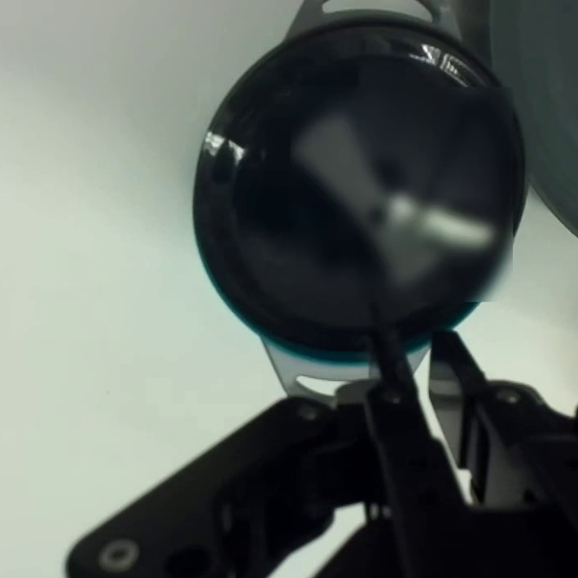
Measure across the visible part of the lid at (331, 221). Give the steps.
Real size ~ 10.8 cm
Opposite edges: (243, 321), (475, 59)
Size in the image = sqrt((475 - 243)**2 + (321 - 59)**2) = 350 px
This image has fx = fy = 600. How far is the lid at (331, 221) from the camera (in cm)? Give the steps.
Depth = focal length * real size / size in the image = 600 * 10.8 / 350 = 18.5 cm
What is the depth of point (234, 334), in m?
0.302
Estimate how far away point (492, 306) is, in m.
0.319
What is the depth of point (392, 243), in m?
0.191
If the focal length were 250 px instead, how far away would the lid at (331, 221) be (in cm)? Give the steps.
Depth = focal length * real size / size in the image = 250 * 10.8 / 350 = 7.7 cm
